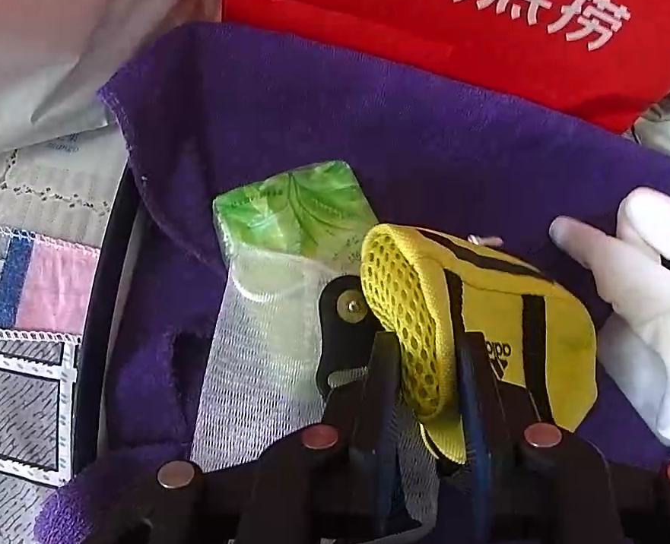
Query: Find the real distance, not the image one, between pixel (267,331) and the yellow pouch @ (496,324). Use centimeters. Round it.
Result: 8
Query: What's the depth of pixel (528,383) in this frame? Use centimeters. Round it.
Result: 15
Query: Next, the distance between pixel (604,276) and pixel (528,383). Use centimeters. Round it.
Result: 6
